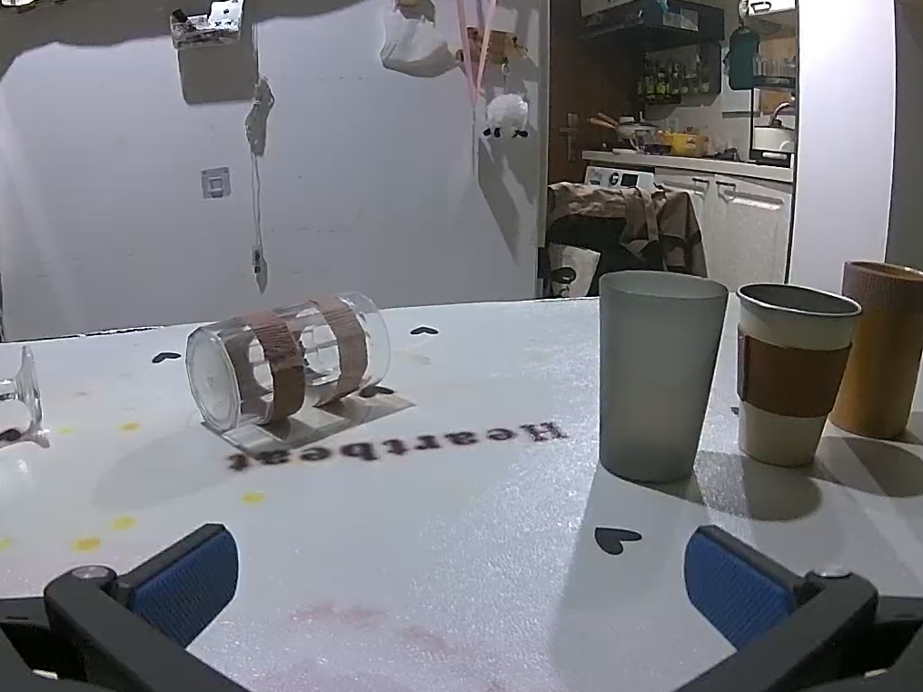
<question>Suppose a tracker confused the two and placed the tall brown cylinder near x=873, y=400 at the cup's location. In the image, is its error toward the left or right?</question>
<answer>Left.</answer>
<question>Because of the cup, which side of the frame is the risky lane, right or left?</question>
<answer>Right.</answer>
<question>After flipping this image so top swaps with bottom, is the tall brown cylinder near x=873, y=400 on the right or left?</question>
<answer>Right.</answer>
